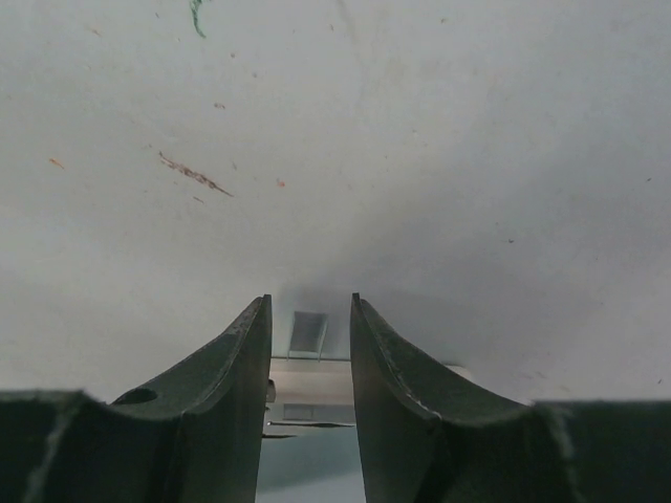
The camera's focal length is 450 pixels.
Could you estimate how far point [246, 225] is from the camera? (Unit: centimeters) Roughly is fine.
15
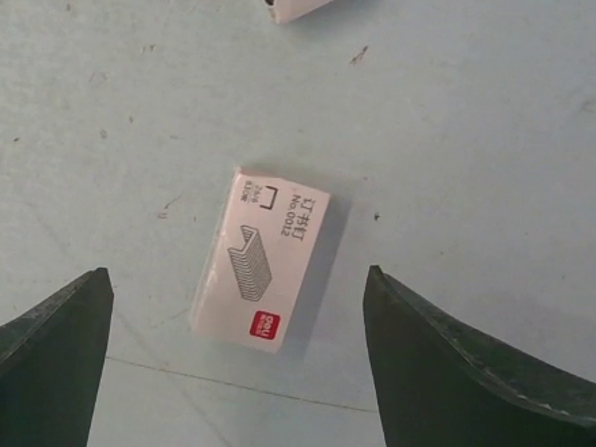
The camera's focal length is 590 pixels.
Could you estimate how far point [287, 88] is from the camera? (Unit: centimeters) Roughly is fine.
19
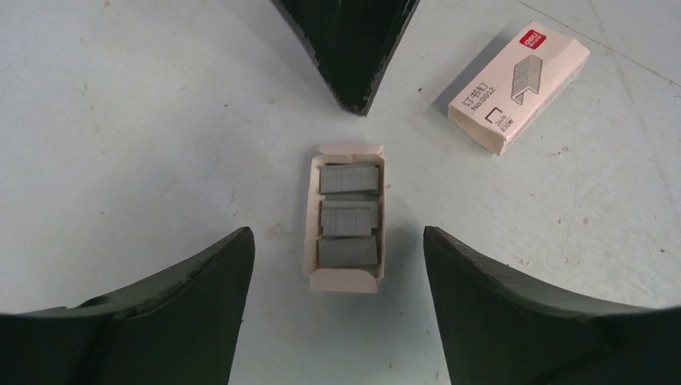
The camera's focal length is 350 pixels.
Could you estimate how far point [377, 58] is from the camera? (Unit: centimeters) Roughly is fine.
14
